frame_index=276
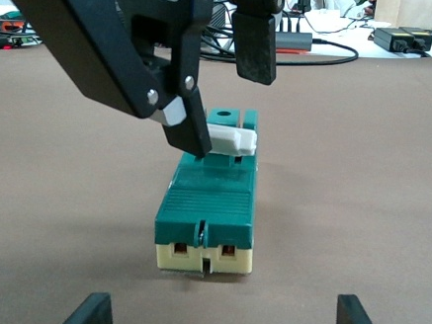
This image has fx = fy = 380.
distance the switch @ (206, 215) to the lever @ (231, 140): 4.4 cm.
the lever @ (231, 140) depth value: 19.4 cm.
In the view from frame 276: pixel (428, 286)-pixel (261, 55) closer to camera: Pixel (428, 286).
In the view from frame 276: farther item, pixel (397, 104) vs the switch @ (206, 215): Pixel (397, 104).
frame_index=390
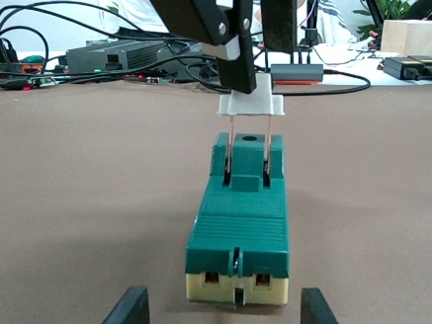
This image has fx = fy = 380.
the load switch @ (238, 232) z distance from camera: 16.7 cm.
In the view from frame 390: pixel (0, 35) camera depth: 79.7 cm.
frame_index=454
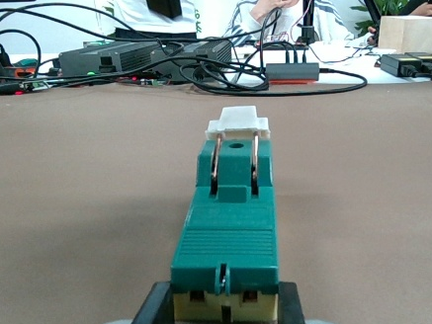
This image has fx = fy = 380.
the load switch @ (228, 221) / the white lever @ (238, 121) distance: 8.2 cm.
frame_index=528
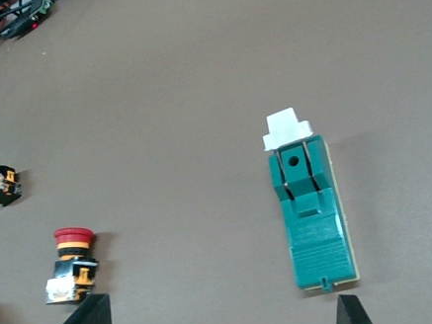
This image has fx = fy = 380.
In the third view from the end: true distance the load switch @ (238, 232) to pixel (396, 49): 101.4 cm.
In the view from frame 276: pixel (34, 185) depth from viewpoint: 26.0 cm.
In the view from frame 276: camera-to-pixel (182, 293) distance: 16.9 cm.
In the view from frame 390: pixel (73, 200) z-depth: 27.3 cm.
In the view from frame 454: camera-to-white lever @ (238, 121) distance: 23.8 cm.
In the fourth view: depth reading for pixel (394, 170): 29.2 cm.
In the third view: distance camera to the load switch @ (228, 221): 17.5 cm.
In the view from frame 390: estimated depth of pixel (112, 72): 69.8 cm.
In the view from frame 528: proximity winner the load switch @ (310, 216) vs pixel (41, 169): The load switch @ (310, 216).
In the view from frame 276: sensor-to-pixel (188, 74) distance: 15.0 cm.
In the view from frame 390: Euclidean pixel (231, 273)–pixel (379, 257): 8.6 cm.
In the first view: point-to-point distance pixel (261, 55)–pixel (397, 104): 26.3 cm.
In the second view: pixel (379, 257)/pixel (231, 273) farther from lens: Pixel (379, 257).
